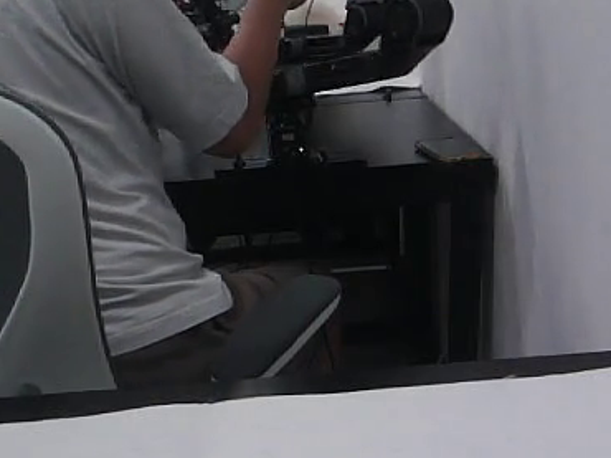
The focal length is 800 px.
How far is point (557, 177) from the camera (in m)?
1.036
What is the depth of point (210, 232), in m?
1.407
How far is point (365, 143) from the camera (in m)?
1.549
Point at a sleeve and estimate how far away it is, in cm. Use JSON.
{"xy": [189, 90], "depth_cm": 95.3}
